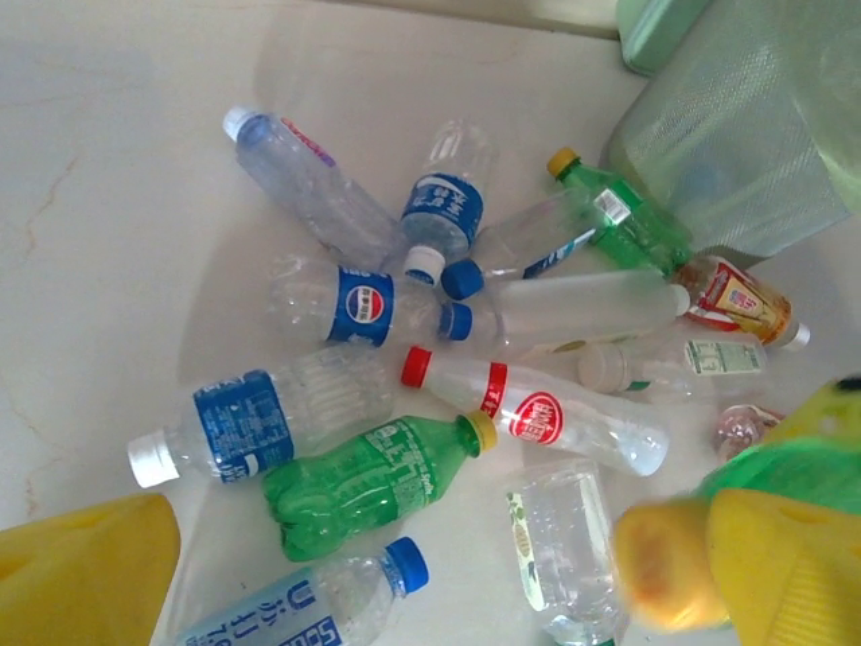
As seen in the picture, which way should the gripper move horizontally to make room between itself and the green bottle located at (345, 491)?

Right

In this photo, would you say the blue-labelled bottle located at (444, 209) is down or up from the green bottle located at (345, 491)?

Up

